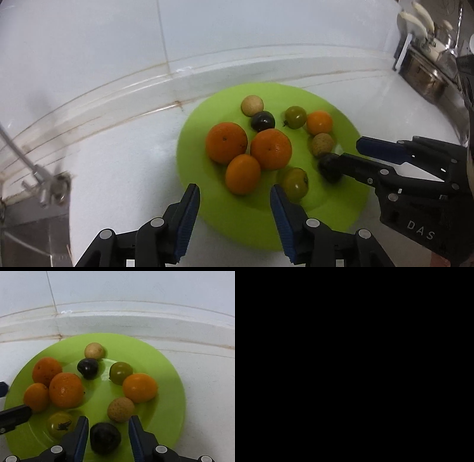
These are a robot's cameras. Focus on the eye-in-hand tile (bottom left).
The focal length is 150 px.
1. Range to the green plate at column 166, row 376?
6.9 inches
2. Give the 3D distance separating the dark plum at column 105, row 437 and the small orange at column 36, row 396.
3.5 inches
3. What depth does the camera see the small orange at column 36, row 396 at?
5.7 inches
